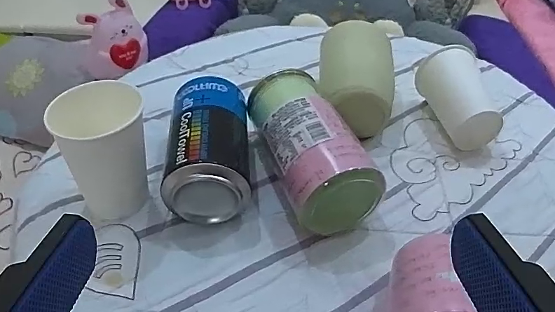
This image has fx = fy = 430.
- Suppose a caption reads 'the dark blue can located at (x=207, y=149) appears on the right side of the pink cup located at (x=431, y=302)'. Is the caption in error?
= yes
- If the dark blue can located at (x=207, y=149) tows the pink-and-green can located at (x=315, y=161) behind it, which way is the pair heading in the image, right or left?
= left
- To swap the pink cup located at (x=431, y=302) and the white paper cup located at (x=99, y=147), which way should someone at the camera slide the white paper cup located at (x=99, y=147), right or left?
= right
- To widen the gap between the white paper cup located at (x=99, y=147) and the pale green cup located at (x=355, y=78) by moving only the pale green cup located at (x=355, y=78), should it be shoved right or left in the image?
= right
